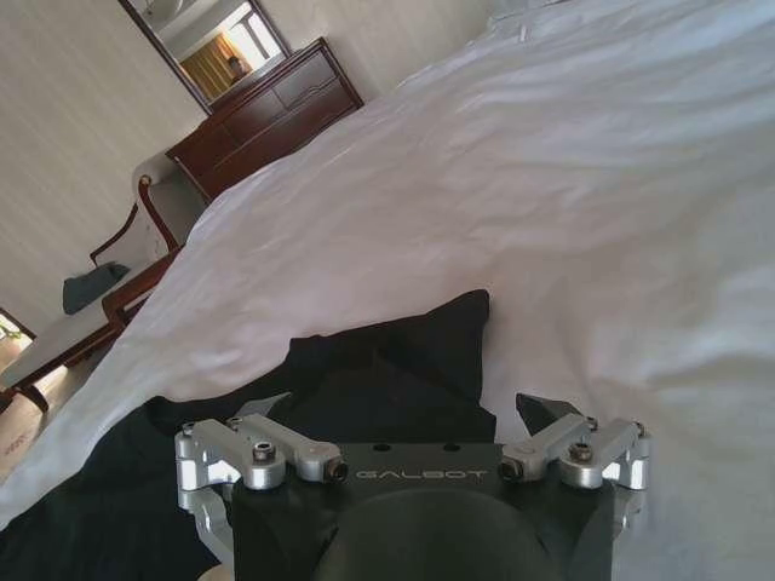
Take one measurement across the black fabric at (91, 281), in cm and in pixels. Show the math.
Real size ≈ 45.7 cm
Endpoints: (63, 301), (119, 263)
Size in the image = sqrt((119 - 63)^2 + (301 - 263)^2) = 68 px
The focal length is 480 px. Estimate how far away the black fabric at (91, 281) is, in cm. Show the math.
Distance from the camera = focal length * real size / size in the image = 480 * 45.7 / 68 = 322.6 cm
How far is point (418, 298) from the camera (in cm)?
39.0
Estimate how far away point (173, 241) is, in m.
2.82
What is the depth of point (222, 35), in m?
2.94
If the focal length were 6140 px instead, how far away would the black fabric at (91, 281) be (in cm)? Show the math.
Distance from the camera = focal length * real size / size in the image = 6140 * 45.7 / 68 = 4126.4 cm
